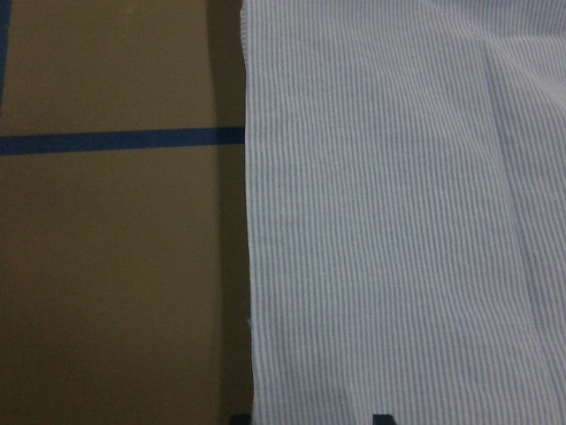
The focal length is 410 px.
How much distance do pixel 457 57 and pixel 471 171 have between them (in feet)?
0.214

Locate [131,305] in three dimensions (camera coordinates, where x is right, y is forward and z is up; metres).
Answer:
(-0.065, 0.176, -0.039)

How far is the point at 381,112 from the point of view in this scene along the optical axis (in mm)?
201

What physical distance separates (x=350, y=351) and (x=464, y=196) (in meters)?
0.091

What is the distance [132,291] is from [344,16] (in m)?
0.173

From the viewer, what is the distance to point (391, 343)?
16.7 cm

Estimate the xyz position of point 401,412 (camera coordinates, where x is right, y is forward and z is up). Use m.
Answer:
(0.046, 0.160, -0.077)

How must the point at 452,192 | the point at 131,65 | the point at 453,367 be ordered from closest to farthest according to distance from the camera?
the point at 453,367 < the point at 452,192 < the point at 131,65

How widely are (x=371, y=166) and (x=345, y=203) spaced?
0.078 feet

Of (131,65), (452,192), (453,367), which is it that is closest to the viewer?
(453,367)

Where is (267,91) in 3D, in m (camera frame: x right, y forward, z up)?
(-0.008, 0.197, 0.059)

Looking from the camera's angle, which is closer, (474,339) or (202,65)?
(474,339)

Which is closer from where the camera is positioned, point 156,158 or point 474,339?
point 474,339

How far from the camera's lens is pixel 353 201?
184mm

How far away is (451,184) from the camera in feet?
0.635

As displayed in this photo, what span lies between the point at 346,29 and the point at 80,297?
18.1 centimetres

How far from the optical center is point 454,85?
0.697ft

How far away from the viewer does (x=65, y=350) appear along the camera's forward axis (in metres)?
0.167

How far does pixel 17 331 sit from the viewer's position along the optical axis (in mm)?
166

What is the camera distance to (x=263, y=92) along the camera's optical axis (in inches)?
7.71

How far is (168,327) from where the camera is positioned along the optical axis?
0.175 metres

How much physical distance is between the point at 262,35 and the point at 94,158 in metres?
0.102

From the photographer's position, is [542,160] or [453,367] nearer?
[453,367]
